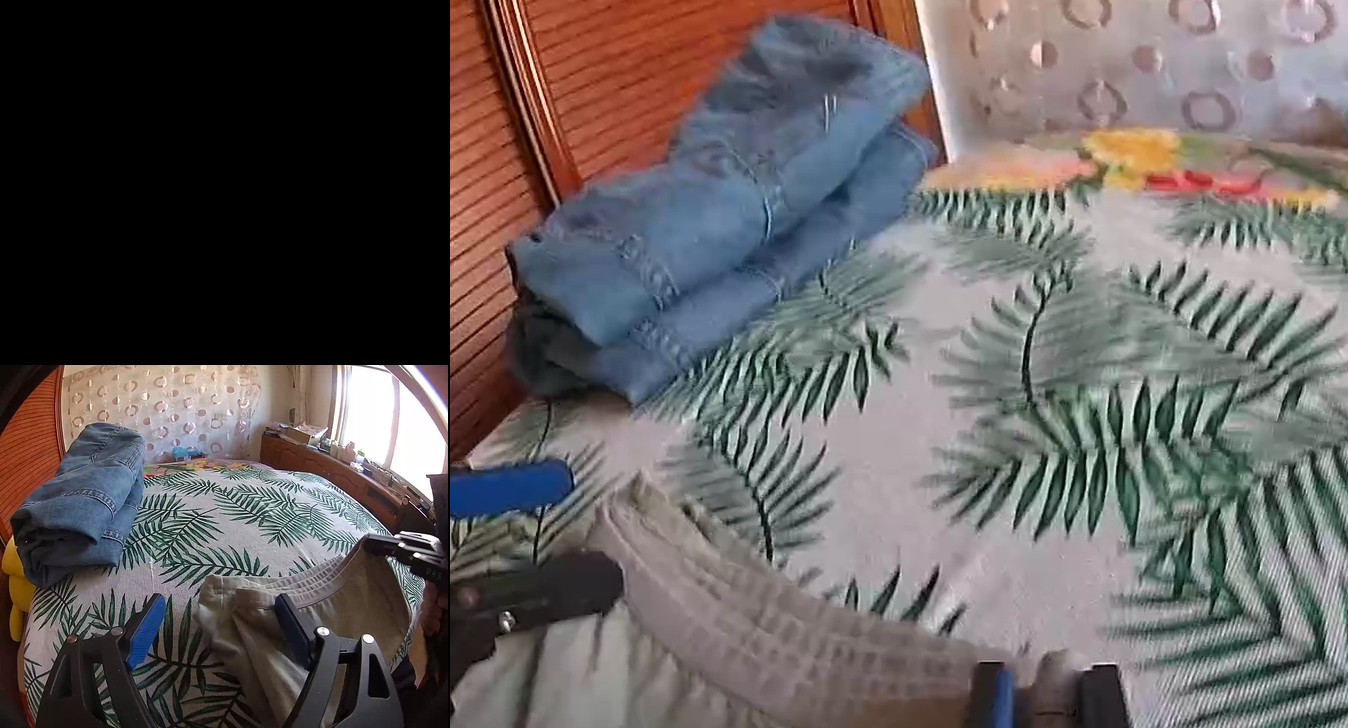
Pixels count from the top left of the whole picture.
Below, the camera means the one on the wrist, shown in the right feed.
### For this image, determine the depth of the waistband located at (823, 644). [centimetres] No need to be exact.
16 centimetres

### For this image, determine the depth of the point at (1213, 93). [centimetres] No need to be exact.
181 centimetres

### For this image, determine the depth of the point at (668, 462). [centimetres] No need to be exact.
29 centimetres

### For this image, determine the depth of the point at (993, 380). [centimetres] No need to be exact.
27 centimetres

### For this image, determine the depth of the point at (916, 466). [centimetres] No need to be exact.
24 centimetres

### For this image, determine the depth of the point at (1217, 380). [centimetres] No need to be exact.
23 centimetres

